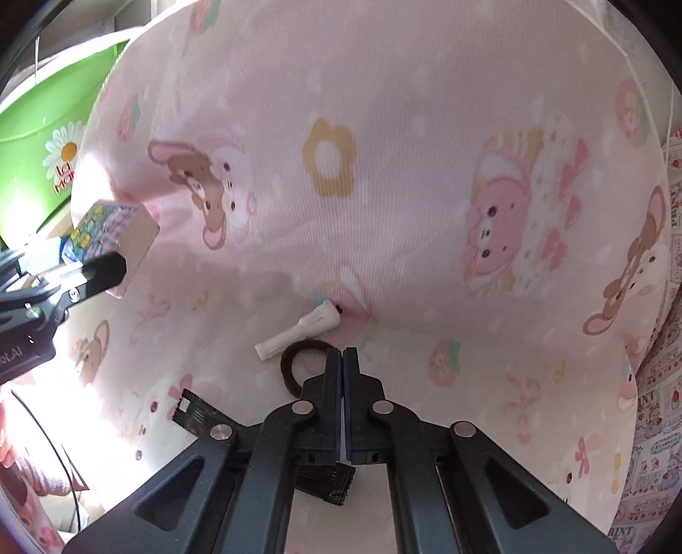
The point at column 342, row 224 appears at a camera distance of 0.106 m.
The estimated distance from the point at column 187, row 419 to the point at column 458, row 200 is 0.153 m.
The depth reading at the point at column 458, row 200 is 0.080 m.
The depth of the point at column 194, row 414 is 0.104 m.
